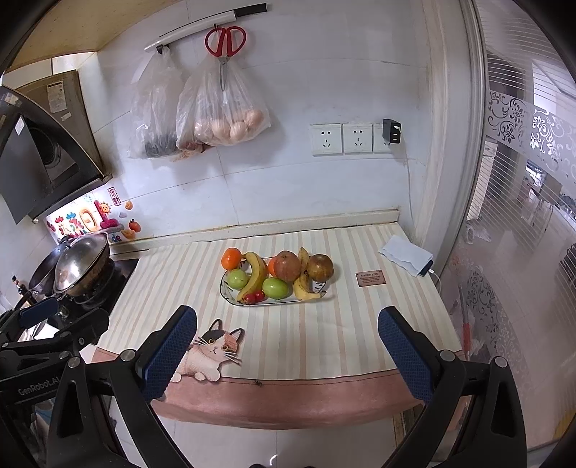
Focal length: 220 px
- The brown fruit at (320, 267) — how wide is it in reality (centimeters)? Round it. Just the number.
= 6
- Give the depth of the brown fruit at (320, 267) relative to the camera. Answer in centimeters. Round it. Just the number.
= 50
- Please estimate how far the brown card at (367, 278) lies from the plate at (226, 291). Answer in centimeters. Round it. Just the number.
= 37
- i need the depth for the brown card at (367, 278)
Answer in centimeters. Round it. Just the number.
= 55
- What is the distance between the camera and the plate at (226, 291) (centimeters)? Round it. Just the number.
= 56
